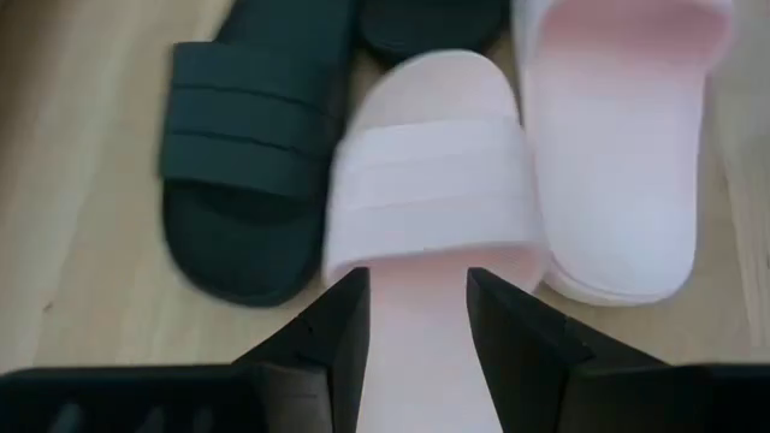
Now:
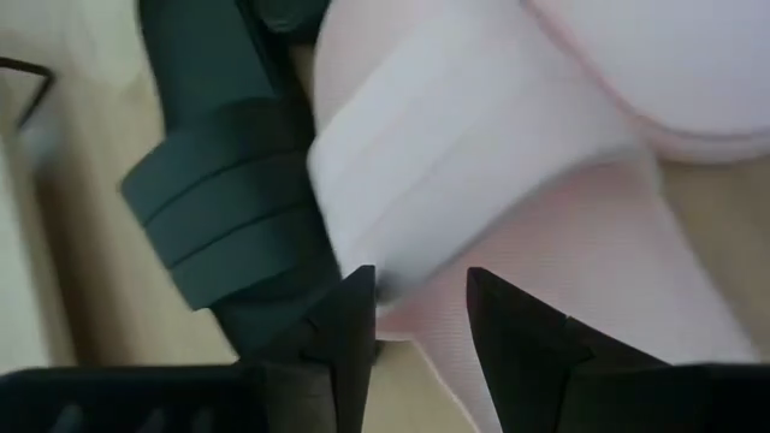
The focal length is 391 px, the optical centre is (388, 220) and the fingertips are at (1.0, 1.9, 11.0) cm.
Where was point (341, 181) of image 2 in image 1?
[361, 173]
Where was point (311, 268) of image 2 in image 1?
[295, 206]
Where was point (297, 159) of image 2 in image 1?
[324, 126]
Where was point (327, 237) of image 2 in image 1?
[327, 196]
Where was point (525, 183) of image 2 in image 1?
[469, 236]
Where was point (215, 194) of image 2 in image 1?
[258, 109]
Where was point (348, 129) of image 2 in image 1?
[382, 146]
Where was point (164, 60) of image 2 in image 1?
out of view
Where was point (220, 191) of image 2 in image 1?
[264, 110]
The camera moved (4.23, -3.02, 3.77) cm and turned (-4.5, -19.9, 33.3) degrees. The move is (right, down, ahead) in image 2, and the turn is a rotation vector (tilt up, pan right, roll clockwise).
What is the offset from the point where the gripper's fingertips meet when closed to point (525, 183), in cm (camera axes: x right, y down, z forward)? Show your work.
In image 1: (469, 236)
Lens distortion: small
Corrected for the turn = (469, 236) rotated by (4.5, 19.9, -33.3) degrees = (606, 110)
Parallax in x = 606 - 525 = 81 px
Pixels from centre = 606 - 388 = 218 px
Depth = (focal length × move right - pixels from centre × move ahead) / parallax = (391 × 4.23 - 218 × 3.77) / 81 = (1653.93 - 821.86) / 81 = 832.07 / 81 = 10.3 cm
Right of the camera = (x - centre x) × depth / focal length = (525 - 388) × 10.3 / 391 = 3.6 cm
Down from the camera = (y - centre y) × depth / focal length = (183 - 220) × 10.3 / 391 = -1.0 cm
Offset = (right, down, depth) - fingertips = (3.6, -1.0, 10.3) - (1.0, 1.9, 11.0) = (2.6, -2.9, -0.7) cm
Between the fingers? no
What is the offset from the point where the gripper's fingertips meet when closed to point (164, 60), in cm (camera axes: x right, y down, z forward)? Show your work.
In image 1: out of view, so can't triangulate
Depth ≈ 21.2 cm
Right of the camera ≈ -12.3 cm
Down from the camera ≈ -8.8 cm
Offset = (right, down, depth) - fingertips = (-12.3, -8.8, 21.2) - (1.0, 1.9, 11.0) = (-13.3, -10.7, 10.2) cm
Between the fingers? no
